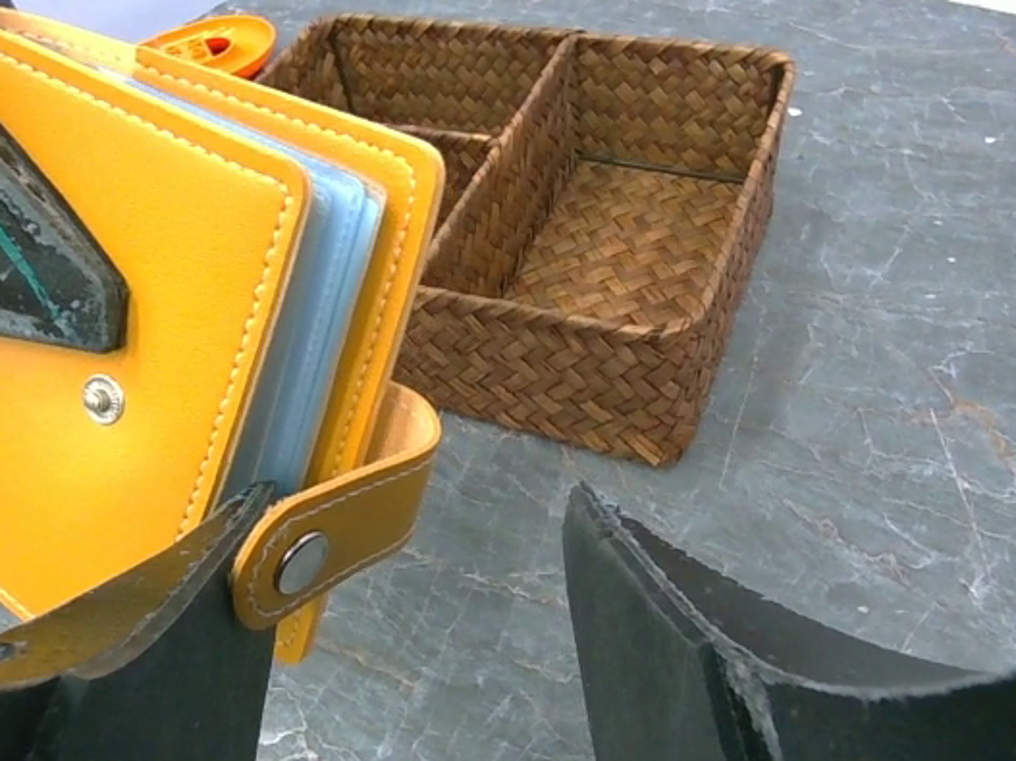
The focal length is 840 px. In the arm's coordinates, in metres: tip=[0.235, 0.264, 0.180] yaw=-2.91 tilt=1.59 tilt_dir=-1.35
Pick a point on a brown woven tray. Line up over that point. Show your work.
Brown woven tray: at (602, 135)
Going straight down, the gripper lands at: (422, 496)
Error right in the picture ~ 0.074 m
Error up in the picture ~ 0.321 m
Picture right, in the arm's axes = (cos(yaw), sin(yaw)) = (cos(-2.91), sin(-2.91)) = (-0.973, -0.230)
Picture up, in the arm's axes = (-sin(yaw), cos(yaw)) = (0.230, -0.973)
Move = error right * picture right + error up * picture up = 0.074 * (-0.973, -0.230) + 0.321 * (0.230, -0.973) = (0.002, -0.329) m
New position = tip + move = (0.235, 0.264) + (0.002, -0.329) = (0.237, -0.065) m
Distance to move = sqrt(0.002**2 + (-0.329)**2) = 0.329 m
Lined up to begin with (within 0.02 m)? 0.329 >= 0.02, so no
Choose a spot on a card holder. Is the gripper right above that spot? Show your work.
Card holder: at (76, 492)
Going straight down, the gripper lands at: (422, 496)
Error right in the picture ~ -0.061 m
Error up in the picture ~ 0.001 m
Picture right, in the arm's axes = (cos(yaw), sin(yaw)) = (cos(-2.91), sin(-2.91)) = (-0.973, -0.230)
Picture up, in the arm's axes = (-sin(yaw), cos(yaw)) = (0.230, -0.973)
Move = error right * picture right + error up * picture up = -0.061 * (-0.973, -0.230) + 0.001 * (0.230, -0.973) = (0.060, 0.013) m
New position = tip + move = (0.235, 0.264) + (0.060, 0.013) = (0.295, 0.277) m
Distance to move = sqrt(0.060**2 + 0.013**2) = 0.061 m
Lined up (within 0.02 m)? 0.061 >= 0.02, so no
